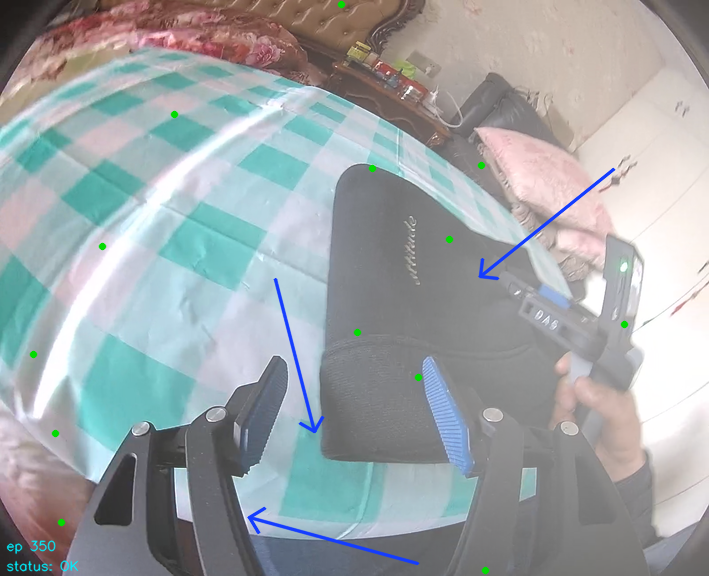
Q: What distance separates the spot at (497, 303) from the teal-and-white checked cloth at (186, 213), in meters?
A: 0.266 meters
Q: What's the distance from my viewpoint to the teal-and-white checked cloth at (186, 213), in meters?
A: 0.164 meters
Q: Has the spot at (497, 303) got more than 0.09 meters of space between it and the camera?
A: yes
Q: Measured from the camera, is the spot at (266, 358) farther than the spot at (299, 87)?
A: no
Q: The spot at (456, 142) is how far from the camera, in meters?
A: 0.990 meters
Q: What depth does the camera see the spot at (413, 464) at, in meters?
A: 0.152 meters
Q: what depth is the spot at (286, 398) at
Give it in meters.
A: 0.139 meters
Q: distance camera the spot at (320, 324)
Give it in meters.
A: 0.175 meters
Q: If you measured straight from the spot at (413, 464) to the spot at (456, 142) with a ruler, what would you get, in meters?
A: 1.196 meters
